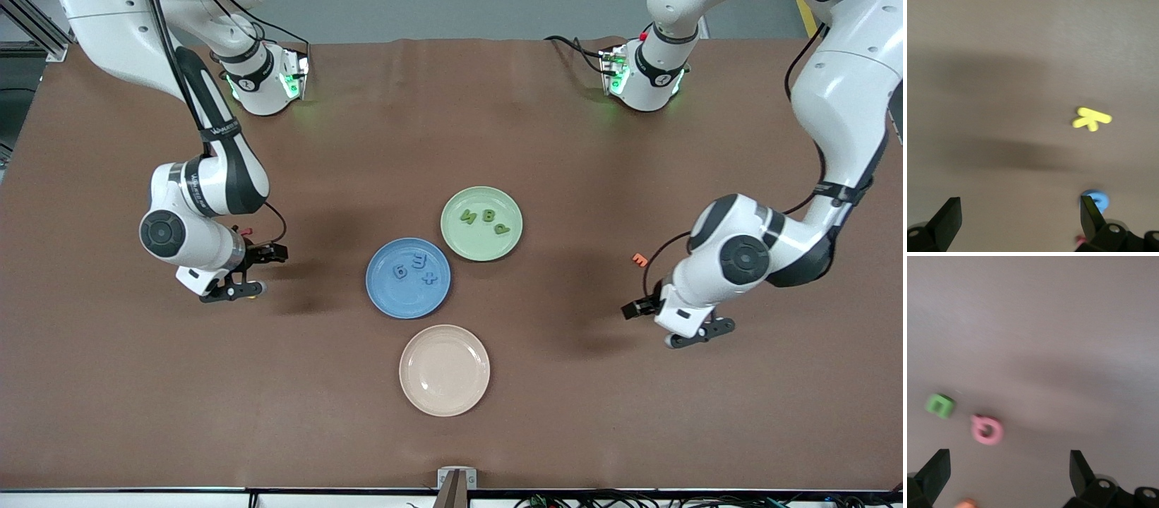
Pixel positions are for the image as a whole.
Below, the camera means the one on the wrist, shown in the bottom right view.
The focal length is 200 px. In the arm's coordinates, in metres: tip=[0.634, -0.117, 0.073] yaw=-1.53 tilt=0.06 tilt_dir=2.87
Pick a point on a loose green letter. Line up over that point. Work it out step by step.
Loose green letter: pixel (941, 405)
Spot straight below the gripper: (1015, 427)
Error right in the image ~ -0.086 m
Error up in the image ~ 0.028 m
Image right, in the arm's axes = (cos(yaw), sin(yaw)) = (cos(-1.53), sin(-1.53)) = (0.041, -0.999)
Image up, in the arm's axes = (-sin(yaw), cos(yaw)) = (0.999, 0.041)
Move = error right * image right + error up * image up = -0.086 * (0.041, -0.999) + 0.028 * (0.999, 0.041) = (0.024, 0.087) m
New position = tip + move = (0.634, -0.117) + (0.024, 0.087) = (0.658, -0.030) m
Length of the move = sqrt(0.024**2 + 0.087**2) = 0.090 m
Lined up already (within 0.02 m)? 0.090 >= 0.02, so no
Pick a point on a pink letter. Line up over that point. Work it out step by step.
Pink letter: pixel (987, 430)
Spot straight below the gripper: (1015, 427)
Error right in the image ~ -0.032 m
Error up in the image ~ -0.004 m
Image right, in the arm's axes = (cos(yaw), sin(yaw)) = (cos(-1.53), sin(-1.53)) = (0.041, -0.999)
Image up, in the arm's axes = (-sin(yaw), cos(yaw)) = (0.999, 0.041)
Move = error right * image right + error up * image up = -0.032 * (0.041, -0.999) + (-0.004) * (0.999, 0.041) = (-0.005, 0.032) m
New position = tip + move = (0.634, -0.117) + (-0.005, 0.032) = (0.629, -0.085) m
Length of the move = sqrt((-0.005)**2 + 0.032**2) = 0.032 m
Lined up already (within 0.02 m)? 0.032 >= 0.02, so no
